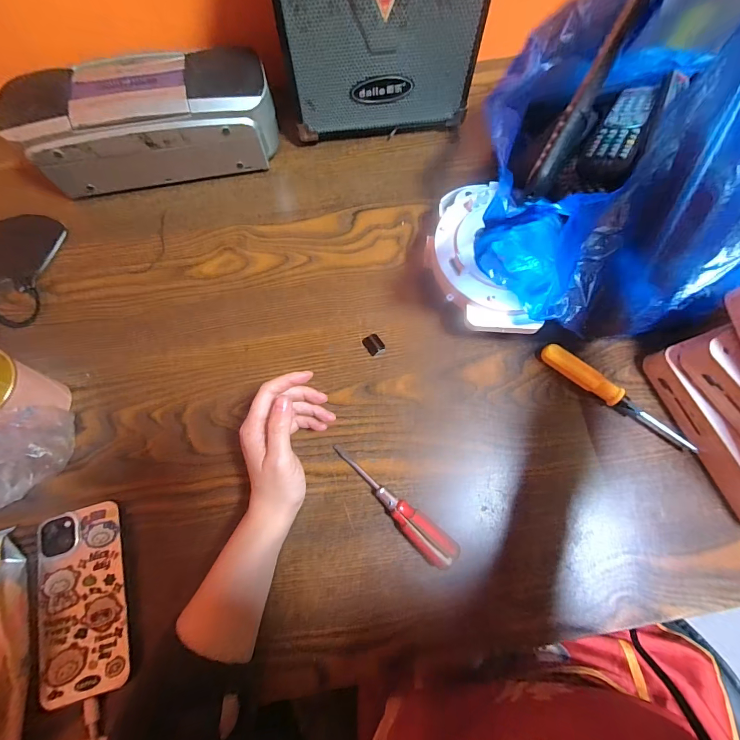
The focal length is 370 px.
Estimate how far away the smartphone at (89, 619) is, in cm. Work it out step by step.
Edges: (80, 508), (84, 699)
Actual span parallel to the image plane ≈ 16.6 cm
Span in the image = √((84 − 80)² + (699 − 508)²) = 191 px
Distance = focal length × actual span ÷ span in the image = 370 × 16.6 ÷ 191 = 32.2 cm
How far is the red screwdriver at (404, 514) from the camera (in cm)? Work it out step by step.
Edges: (333, 446), (452, 564)
Actual span parallel to the image plane ≈ 15.3 cm
Span in the image = √((452 − 333)² + (564 − 446)²) = 168 px
Distance = focal length × actual span ÷ span in the image = 370 × 15.3 ÷ 168 = 33.7 cm
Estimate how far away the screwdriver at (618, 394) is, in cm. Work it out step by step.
Edges: (542, 348), (698, 452)
Actual span parallel to the image plane ≈ 18.4 cm
Span in the image = √((698 − 542)² + (452 − 348)²) = 187 px
Distance = focal length × actual span ÷ span in the image = 370 × 18.4 ÷ 187 = 36.4 cm
